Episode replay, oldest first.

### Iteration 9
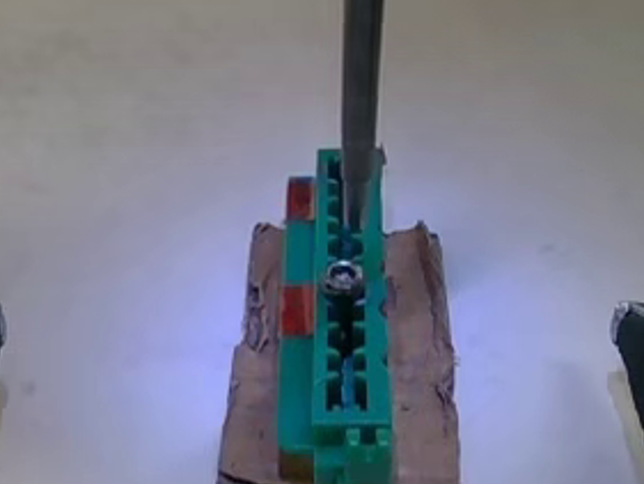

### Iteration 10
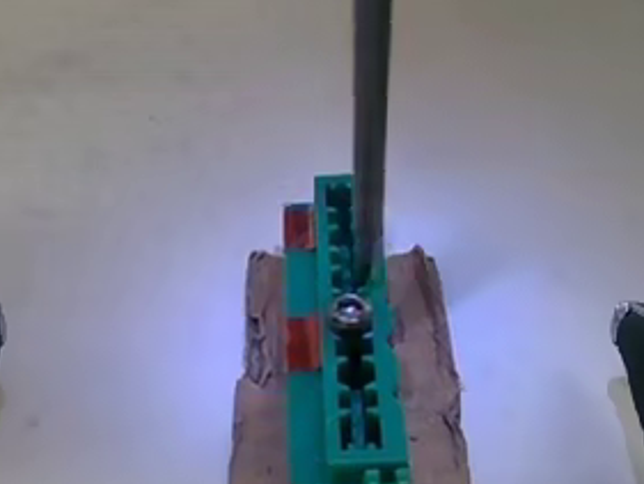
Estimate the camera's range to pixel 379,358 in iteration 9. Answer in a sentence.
Pixel 379,358 in iteration 9 sits about 10 centimetres away.

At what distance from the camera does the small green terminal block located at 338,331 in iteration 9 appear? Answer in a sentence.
The camera is 10 centimetres from the small green terminal block located at 338,331 in iteration 9.

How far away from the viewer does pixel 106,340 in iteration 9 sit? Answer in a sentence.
Pixel 106,340 in iteration 9 sits about 12 centimetres away.

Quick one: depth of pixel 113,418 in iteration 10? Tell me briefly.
11 centimetres from the camera.

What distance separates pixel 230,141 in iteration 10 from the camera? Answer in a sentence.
Pixel 230,141 in iteration 10 sits about 15 centimetres away.

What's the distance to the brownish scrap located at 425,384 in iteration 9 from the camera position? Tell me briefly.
Roughly 11 centimetres.

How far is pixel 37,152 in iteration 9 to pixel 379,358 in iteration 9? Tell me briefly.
About 7 centimetres apart.

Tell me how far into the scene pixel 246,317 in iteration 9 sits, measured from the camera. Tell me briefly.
Approximately 12 centimetres.

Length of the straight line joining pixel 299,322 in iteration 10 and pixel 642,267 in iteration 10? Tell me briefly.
5 centimetres

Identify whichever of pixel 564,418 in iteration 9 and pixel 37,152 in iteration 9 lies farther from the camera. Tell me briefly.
Probably pixel 37,152 in iteration 9.

